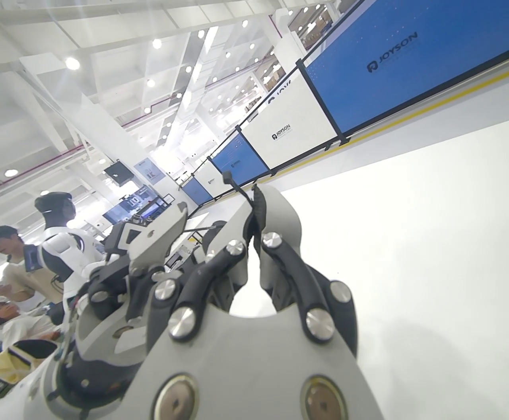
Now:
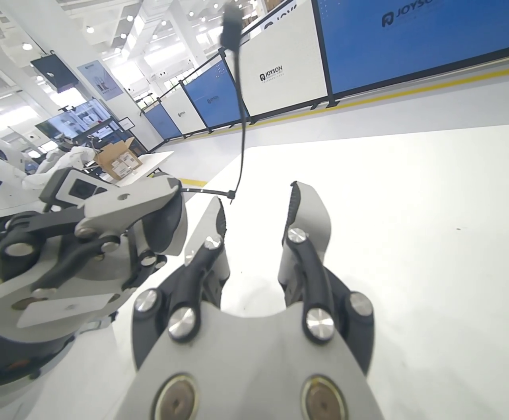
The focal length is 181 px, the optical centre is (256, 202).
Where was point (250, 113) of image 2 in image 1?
[270, 167]
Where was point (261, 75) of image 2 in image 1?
[273, 135]
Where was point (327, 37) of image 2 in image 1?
[323, 94]
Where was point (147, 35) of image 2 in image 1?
[181, 132]
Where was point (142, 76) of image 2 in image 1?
[179, 160]
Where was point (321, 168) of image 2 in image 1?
[348, 195]
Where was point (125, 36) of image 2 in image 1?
[165, 137]
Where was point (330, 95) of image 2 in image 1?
[340, 135]
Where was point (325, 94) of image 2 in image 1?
[335, 135]
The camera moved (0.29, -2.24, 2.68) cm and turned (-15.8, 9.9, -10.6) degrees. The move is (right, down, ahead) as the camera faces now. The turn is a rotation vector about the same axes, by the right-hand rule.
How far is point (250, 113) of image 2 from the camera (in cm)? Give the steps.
In image 1: (270, 167)
Lens distortion: small
Corrected for the turn = (270, 167) rotated by (15.8, -9.9, 10.6) degrees = (250, 112)
Parallax in y = 112 - 113 = -1 px, too small to triangulate
Depth ≈ 292.2 cm
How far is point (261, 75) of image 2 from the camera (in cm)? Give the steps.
In image 1: (273, 135)
Lens distortion: small
Corrected for the turn = (273, 135) rotated by (15.8, -9.9, 10.6) degrees = (261, 73)
Parallax in y = 73 - 75 = -2 px, too small to triangulate
Depth ≈ 238.5 cm
